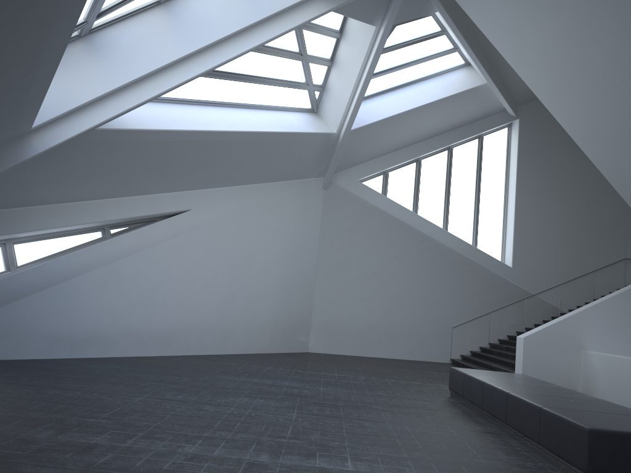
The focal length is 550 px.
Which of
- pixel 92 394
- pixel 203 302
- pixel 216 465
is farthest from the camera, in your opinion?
pixel 203 302

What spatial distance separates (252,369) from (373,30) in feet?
29.9

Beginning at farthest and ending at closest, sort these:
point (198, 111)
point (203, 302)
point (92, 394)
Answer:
point (203, 302) > point (198, 111) > point (92, 394)

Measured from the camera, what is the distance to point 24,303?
10.2m

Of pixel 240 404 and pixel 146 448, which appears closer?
pixel 146 448

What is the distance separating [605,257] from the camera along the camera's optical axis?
21.8 metres

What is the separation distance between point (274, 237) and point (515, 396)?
10.3 m

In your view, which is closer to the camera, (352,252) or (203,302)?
(203,302)

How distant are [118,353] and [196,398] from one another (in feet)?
15.7

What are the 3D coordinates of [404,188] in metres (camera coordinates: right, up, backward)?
(3.33, 1.79, -20.47)

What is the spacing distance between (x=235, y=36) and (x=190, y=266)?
576 cm

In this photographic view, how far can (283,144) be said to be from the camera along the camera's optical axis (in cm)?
1547

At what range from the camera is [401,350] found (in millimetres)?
19136

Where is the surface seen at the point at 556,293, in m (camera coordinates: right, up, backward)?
(9.28, -2.19, -21.02)

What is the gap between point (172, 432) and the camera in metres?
5.88

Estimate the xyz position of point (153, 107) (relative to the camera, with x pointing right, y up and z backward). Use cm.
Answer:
(-359, 285, -1208)

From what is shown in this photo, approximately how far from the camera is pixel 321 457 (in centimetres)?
543

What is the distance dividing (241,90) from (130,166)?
3.91 metres

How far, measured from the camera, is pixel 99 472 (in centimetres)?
436

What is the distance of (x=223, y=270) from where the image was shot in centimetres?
1477

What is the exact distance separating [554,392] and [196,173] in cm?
937

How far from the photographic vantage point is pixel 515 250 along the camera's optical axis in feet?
68.0

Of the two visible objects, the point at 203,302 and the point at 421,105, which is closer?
the point at 203,302
